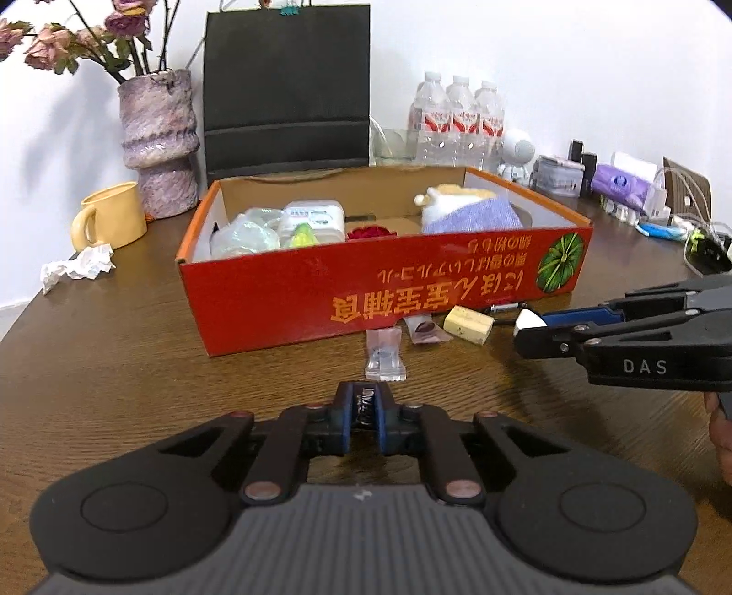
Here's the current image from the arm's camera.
| lens-to-black paper bag @ x=286, y=87 distance (centimeters) | 41.2 |
| 3D distance between the cream block @ x=468, y=323 and the white round tag @ x=528, y=318 (centimeters) | 4.1 |
| farther item, the cream block @ x=468, y=323 vs the spot at x=226, y=404 | cream block @ x=468, y=323 |
| the yellow mug @ x=110, y=218 farther than the red cardboard box @ x=320, y=298 by (centimeters) | 14.3 |
| the spot at x=201, y=432 distance from viewpoint (centimeters) | 7.9 |
| the spot at x=541, y=82 depth value (centimeters) | 57.8 |
| lens-to-purplish wrapper @ x=425, y=327 distance (centimeters) | 22.4 |
| farther from viewpoint the white round tag @ x=528, y=318 vs the spot at x=169, y=273 | spot at x=169, y=273 |
